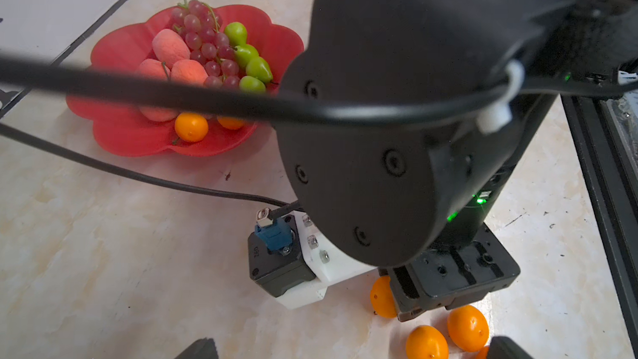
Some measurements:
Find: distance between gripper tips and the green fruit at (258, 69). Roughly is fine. I estimate 0.35 m.
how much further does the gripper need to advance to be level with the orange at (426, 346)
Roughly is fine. Estimated 0.08 m.
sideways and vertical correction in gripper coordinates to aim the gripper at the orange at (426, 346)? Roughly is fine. It's 0.06 m right and 0.11 m down in the gripper's frame.
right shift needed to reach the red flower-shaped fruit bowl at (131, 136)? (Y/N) N
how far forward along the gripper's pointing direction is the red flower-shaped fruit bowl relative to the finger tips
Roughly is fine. The red flower-shaped fruit bowl is 0.24 m ahead.
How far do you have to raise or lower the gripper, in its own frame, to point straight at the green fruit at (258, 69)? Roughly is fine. It's 0.05 m up.
